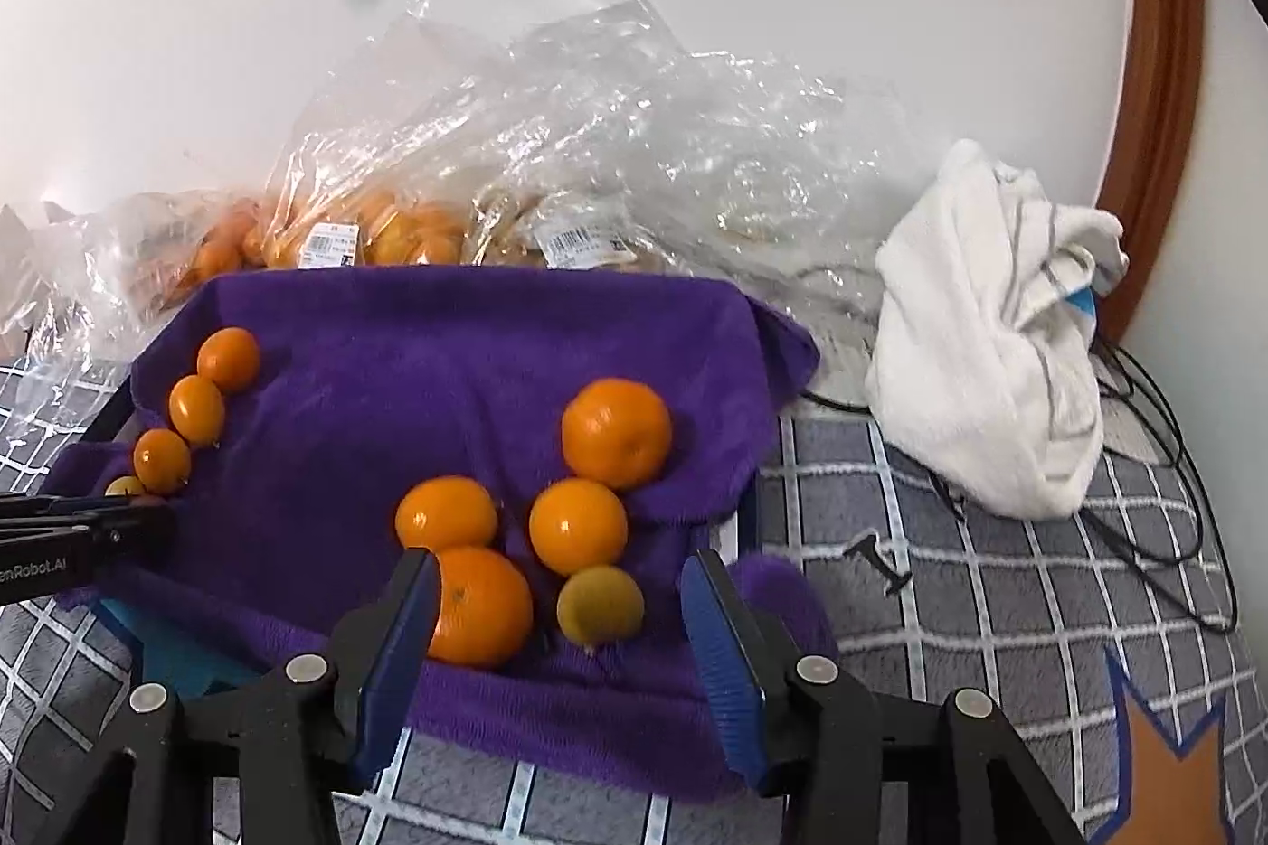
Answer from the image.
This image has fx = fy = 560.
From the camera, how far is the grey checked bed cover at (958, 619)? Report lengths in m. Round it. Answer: 0.16 metres
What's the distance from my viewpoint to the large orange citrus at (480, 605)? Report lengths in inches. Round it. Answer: 6 inches
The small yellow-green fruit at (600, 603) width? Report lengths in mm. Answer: 27 millimetres
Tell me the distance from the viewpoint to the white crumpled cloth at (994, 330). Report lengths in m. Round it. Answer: 0.17 metres
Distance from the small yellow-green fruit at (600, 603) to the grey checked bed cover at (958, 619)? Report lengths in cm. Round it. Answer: 14 centimetres
